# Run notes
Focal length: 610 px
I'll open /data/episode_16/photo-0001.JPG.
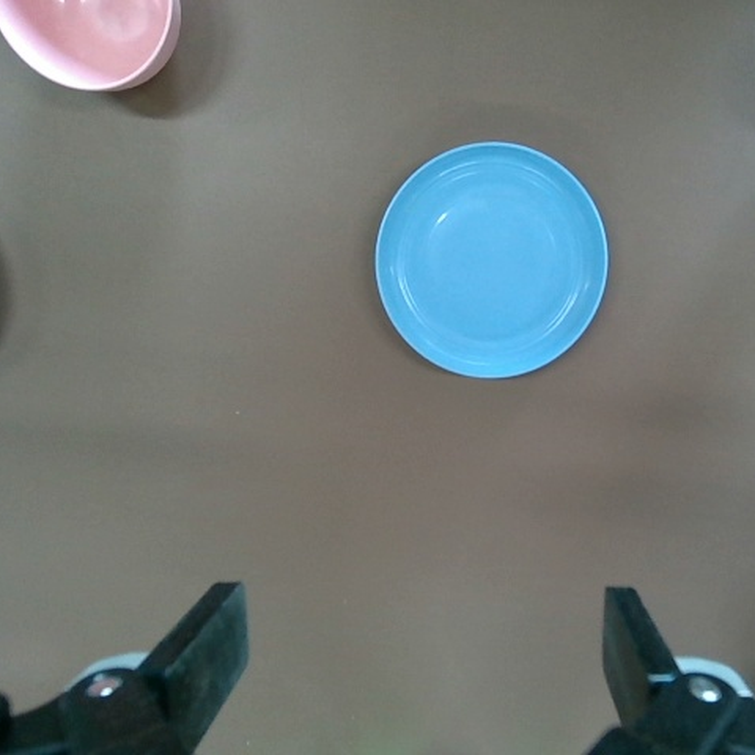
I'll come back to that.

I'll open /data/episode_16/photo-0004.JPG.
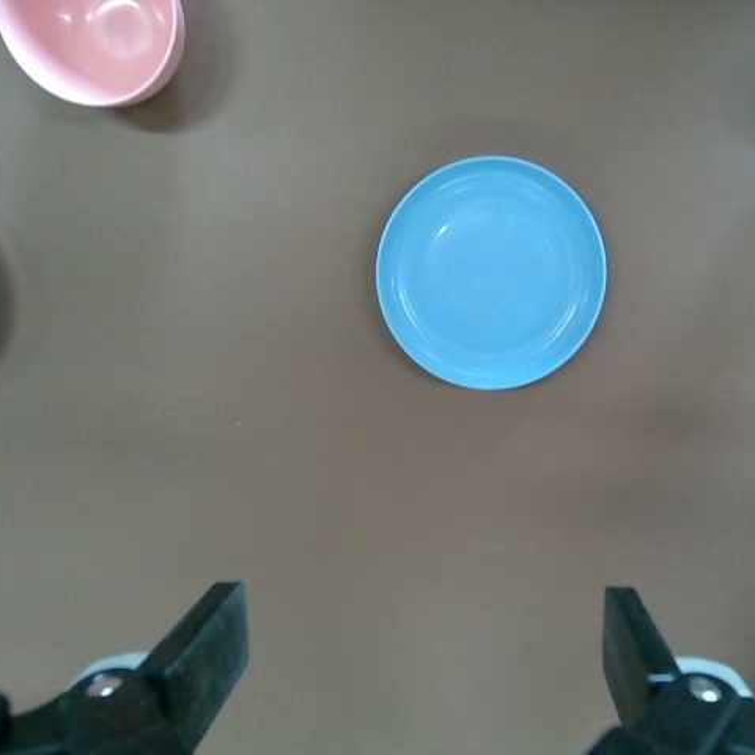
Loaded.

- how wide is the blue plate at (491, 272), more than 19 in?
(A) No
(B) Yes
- (A)
